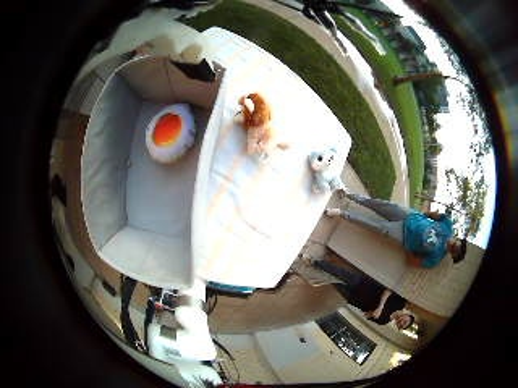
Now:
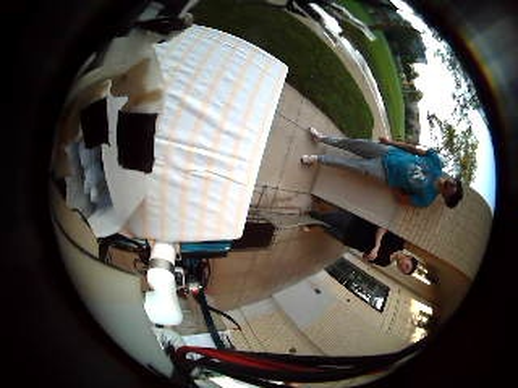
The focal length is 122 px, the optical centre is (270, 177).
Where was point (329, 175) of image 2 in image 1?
[347, 229]
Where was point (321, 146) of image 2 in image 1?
[345, 200]
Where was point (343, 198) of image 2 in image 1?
[357, 255]
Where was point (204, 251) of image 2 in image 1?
[228, 291]
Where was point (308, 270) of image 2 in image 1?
[299, 317]
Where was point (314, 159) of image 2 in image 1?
[337, 212]
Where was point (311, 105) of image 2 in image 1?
hidden
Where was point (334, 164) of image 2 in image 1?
[356, 221]
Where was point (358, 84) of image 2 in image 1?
[385, 141]
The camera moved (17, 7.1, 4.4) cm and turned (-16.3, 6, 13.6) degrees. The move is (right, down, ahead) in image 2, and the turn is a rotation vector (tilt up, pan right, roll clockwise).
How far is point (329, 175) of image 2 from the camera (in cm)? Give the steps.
Match in image 1: (347, 229)
Lens distortion: too large to triangulate
Depth ≈ 158.7 cm
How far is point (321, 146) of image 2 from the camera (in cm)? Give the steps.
Match in image 1: (345, 200)
Lens distortion: too large to triangulate
Depth ≈ 166.6 cm
